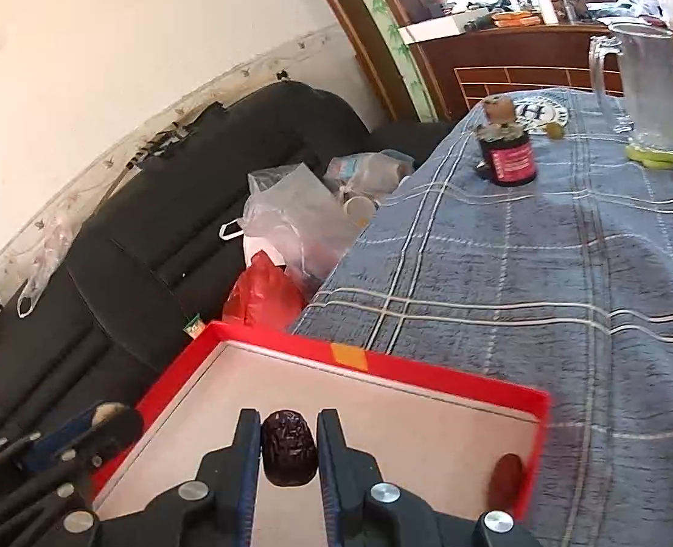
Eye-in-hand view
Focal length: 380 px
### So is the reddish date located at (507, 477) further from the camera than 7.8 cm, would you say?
Yes

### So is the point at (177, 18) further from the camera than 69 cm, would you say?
Yes

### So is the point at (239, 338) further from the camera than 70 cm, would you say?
No

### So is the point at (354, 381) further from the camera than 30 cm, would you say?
No

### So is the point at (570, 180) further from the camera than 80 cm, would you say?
No

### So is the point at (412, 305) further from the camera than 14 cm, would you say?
Yes

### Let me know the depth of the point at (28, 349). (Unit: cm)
71.4 cm

